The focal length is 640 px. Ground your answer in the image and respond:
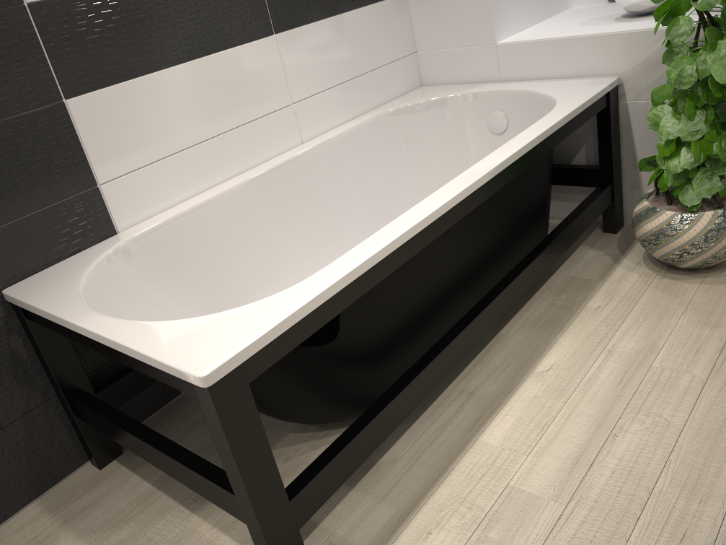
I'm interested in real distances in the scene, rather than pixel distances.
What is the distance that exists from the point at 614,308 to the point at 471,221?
69 centimetres

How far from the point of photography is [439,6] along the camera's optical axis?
2.97 meters

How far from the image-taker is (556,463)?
1.75m

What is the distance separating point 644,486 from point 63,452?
1.75 m

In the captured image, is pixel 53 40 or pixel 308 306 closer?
pixel 308 306

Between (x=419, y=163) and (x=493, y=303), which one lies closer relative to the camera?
(x=493, y=303)

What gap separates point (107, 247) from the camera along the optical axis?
6.62ft

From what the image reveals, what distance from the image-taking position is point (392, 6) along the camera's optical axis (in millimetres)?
2988

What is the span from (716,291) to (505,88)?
1.21 m

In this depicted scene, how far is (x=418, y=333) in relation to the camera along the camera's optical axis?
6.48 feet

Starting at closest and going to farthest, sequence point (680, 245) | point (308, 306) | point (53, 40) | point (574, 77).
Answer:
point (308, 306) → point (53, 40) → point (680, 245) → point (574, 77)

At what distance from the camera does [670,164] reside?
2248 millimetres

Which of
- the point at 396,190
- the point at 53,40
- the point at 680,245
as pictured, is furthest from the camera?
the point at 396,190

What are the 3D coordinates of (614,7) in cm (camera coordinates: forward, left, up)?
(310, -124, 130)

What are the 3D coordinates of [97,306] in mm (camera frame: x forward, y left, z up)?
(1773, 735, -94)

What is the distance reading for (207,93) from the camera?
230cm

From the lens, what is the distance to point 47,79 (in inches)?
74.1

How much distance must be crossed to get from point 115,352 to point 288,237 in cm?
111

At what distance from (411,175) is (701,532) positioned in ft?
6.40

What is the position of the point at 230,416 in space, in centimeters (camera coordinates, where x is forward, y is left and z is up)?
(131, 27, -29)

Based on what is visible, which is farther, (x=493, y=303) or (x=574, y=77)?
(x=574, y=77)

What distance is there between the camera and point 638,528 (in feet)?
5.00

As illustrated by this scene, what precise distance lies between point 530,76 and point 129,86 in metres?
1.73
